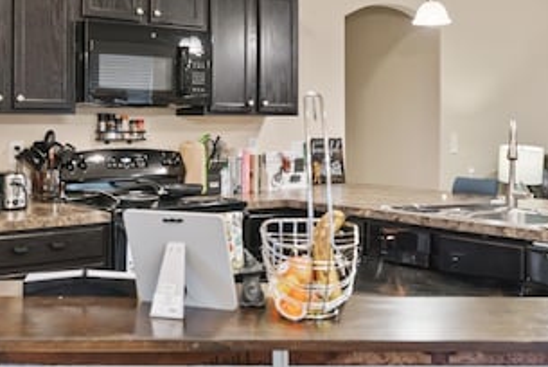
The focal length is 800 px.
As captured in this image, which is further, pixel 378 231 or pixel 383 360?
pixel 378 231

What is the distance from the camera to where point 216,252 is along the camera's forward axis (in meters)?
1.74

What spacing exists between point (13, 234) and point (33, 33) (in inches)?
40.3

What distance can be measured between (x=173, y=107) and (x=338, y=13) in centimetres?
162

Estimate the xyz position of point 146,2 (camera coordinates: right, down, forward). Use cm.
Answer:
(-68, -96, 418)

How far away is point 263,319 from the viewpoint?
5.84ft

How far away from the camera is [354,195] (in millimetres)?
4614

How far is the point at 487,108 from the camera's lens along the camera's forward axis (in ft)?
21.7

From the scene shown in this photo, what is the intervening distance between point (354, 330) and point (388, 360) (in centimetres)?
12

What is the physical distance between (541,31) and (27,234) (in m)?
5.33

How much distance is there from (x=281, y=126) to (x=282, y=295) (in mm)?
3544

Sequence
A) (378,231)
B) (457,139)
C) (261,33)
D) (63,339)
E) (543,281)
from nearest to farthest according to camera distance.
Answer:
(63,339)
(543,281)
(378,231)
(261,33)
(457,139)

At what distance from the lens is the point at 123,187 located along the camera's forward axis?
13.9ft

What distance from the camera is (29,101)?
3.75m

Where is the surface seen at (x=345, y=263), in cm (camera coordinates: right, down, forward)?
(16, 17, 177)

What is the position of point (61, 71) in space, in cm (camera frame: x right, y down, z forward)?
(-104, -55, 386)

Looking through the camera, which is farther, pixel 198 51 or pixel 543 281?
pixel 198 51

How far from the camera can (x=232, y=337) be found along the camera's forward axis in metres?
1.64

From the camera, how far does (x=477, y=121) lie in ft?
21.5

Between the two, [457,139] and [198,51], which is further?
[457,139]

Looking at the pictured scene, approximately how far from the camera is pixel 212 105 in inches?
178

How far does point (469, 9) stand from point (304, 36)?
1.80 m

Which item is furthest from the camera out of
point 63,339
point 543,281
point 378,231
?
point 378,231
